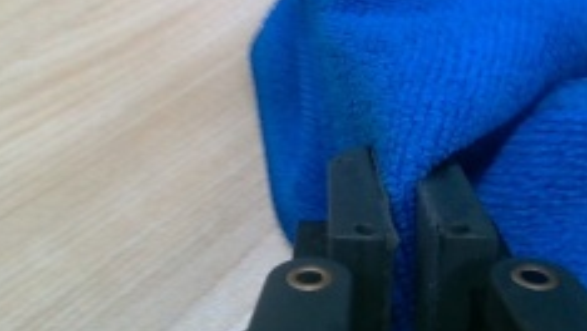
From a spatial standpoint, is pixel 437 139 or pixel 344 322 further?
pixel 437 139

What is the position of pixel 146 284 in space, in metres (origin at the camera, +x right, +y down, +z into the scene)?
(-0.037, 0.030, 0.140)

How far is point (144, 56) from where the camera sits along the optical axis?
0.176m

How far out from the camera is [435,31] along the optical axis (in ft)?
0.360

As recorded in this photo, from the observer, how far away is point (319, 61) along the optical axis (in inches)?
5.05

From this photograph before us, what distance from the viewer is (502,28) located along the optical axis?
0.111m

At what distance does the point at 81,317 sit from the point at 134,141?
0.166 feet

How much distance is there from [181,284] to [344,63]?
0.069m

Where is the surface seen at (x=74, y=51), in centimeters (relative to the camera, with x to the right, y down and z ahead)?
(-7.0, -3.7, 18.0)

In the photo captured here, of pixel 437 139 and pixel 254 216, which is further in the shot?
pixel 254 216

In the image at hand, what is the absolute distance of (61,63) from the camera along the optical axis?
178mm

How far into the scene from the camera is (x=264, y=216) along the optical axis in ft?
0.480

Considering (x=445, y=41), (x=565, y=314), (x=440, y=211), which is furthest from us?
(x=445, y=41)

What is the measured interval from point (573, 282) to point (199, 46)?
0.451ft

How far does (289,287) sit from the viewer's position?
70 mm

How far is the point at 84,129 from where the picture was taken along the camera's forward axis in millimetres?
165

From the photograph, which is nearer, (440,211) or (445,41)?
(440,211)

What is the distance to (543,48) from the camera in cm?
10.8

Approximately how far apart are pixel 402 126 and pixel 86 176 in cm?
9.8

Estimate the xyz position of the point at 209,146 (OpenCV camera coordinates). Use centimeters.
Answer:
(-2.4, -0.5, 15.8)

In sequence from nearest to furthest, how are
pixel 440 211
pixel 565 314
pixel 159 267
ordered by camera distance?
pixel 565 314
pixel 440 211
pixel 159 267

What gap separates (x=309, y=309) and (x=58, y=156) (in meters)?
0.120

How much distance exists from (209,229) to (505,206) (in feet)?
0.253
